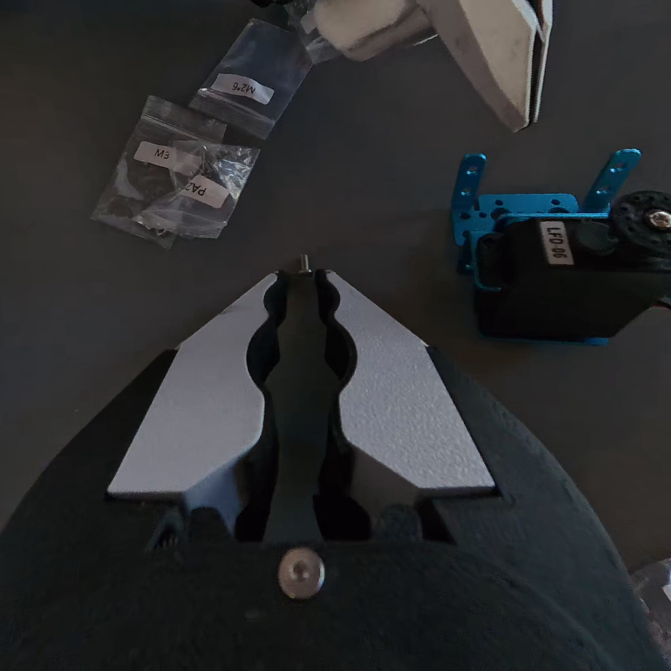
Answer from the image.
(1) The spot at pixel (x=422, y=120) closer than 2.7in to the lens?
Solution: Nope.
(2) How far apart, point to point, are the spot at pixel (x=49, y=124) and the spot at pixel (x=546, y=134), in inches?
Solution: It's about 9.1in.
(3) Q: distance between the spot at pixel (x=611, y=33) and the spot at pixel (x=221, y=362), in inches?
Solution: Around 9.1in, point to point.
